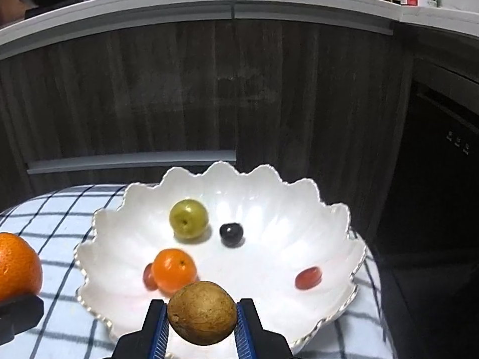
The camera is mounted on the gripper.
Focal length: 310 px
If someone said the small round brown fruit at (203, 315) is farther from the camera than the green fruit at (186, 216), would they be right or wrong?
=> wrong
Suppose the small round brown fruit at (203, 315) exactly fills one box and the green fruit at (186, 216) exactly fills another. Which box holds the green fruit at (186, 216), the smaller box or the bigger box?
=> the bigger box
Suppose the image is a map with north at the top. Is the blueberry north of the small round brown fruit at (203, 315)?
=> yes
If a function returns true when its first argument is nearer the camera, does `check(the small round brown fruit at (203, 315), the blueberry)` return true?
=> yes
